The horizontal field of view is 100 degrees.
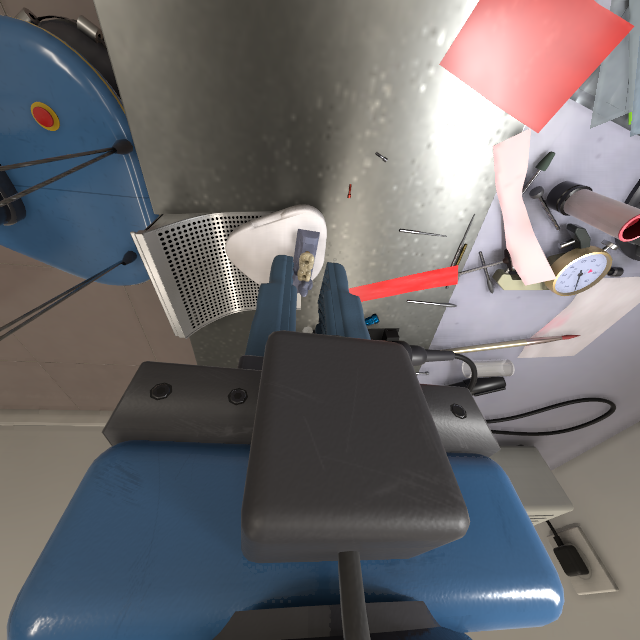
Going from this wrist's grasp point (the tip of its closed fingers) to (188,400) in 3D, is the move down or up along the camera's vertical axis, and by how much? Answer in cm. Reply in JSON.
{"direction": "down", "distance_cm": 4.3}

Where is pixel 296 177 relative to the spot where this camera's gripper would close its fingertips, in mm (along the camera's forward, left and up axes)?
(10, 7, 65)

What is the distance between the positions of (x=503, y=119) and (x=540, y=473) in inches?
19.32

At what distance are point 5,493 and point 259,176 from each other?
2.22 metres

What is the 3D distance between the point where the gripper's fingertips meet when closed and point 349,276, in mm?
68

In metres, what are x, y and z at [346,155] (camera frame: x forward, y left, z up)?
(0.160, -0.016, 0.098)

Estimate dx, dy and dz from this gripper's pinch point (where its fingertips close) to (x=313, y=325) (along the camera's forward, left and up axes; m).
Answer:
(0.093, -0.002, -0.029)

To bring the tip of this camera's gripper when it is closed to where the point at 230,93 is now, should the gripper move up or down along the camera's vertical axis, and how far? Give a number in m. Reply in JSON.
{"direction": "up", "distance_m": 0.094}

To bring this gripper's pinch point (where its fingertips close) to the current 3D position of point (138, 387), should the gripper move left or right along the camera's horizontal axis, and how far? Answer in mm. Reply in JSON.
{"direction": "left", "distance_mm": 35}

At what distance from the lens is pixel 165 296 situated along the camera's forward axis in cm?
18.2

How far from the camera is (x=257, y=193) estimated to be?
171 millimetres

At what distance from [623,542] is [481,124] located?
26.32 inches

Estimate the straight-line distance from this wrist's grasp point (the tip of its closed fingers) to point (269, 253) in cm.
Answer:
4.6

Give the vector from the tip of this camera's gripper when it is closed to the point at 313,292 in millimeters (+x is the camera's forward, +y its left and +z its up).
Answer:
(68, -2, 0)

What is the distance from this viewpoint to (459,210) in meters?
0.18

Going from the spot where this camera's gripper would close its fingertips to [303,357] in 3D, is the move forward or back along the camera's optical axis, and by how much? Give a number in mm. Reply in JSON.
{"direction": "back", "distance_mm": 105}

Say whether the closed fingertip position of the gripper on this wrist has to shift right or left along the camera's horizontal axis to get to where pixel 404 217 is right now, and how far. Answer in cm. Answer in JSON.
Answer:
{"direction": "right", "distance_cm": 6.7}

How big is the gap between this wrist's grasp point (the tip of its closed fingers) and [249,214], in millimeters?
65

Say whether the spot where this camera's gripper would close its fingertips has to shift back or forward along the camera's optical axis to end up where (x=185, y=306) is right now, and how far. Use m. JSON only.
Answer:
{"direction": "forward", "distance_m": 0.054}

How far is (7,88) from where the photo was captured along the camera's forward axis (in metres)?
0.52
